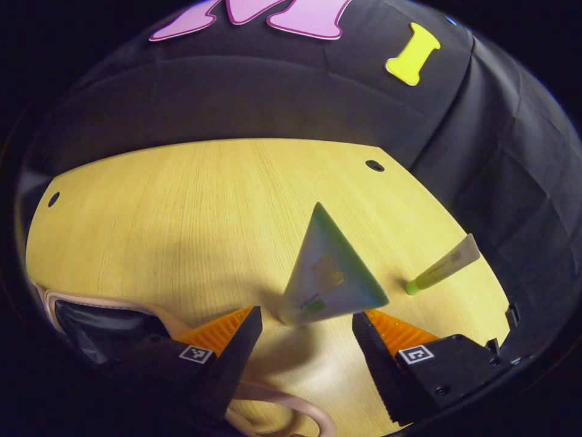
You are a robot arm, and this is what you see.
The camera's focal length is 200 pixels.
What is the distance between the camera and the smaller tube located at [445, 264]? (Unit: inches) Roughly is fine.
Roughly 7 inches from the viewpoint.
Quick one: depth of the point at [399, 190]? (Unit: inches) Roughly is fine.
Roughly 16 inches from the viewpoint.
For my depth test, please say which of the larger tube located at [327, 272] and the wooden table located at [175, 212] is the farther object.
The wooden table, I'd say.
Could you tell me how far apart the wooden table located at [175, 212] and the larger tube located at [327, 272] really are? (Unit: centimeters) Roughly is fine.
It's about 25 centimeters.
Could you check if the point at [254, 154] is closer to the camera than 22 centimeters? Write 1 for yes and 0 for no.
0
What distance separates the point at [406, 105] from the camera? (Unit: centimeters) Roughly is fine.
The point at [406, 105] sits about 43 centimeters away.
